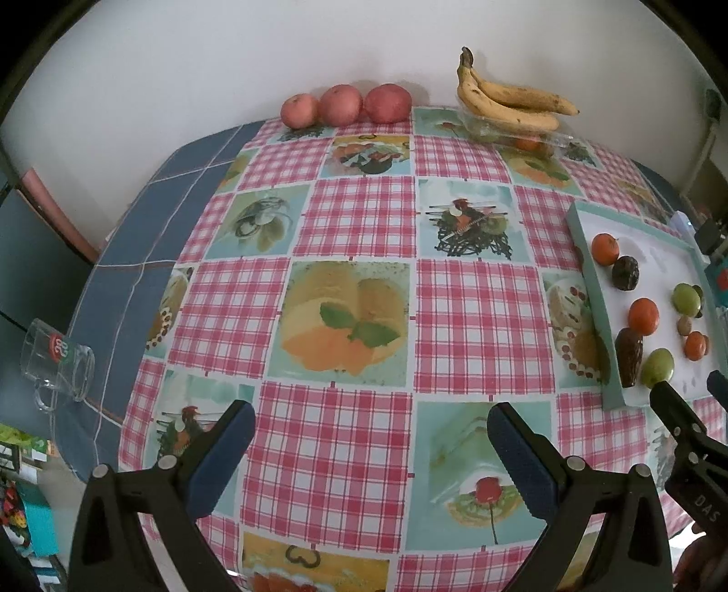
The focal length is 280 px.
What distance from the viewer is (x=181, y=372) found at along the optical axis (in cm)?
22.5

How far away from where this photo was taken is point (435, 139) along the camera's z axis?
0.34 m

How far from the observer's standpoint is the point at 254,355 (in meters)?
0.23

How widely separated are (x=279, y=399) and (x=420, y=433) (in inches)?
4.38

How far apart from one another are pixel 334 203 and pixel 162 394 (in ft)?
0.91

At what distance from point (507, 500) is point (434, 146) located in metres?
0.41

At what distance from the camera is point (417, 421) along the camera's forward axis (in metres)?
0.19

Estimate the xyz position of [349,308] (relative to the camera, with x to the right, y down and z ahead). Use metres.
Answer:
(-0.016, -0.010, 0.237)

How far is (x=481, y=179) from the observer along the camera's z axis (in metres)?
0.29

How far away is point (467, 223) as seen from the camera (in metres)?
0.27

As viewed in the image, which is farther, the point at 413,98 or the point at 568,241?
the point at 413,98

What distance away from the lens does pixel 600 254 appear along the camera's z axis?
0.21 metres

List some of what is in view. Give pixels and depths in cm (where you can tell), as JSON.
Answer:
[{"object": "glass mug", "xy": [57, 364]}, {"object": "tray", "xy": [605, 314], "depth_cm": 18.0}]

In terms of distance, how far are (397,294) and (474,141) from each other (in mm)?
303

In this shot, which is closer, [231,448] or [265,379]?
[231,448]

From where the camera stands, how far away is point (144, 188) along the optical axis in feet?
1.36

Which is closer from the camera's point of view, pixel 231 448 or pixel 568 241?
pixel 231 448

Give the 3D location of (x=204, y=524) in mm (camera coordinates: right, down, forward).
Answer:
(-138, 170, 156)
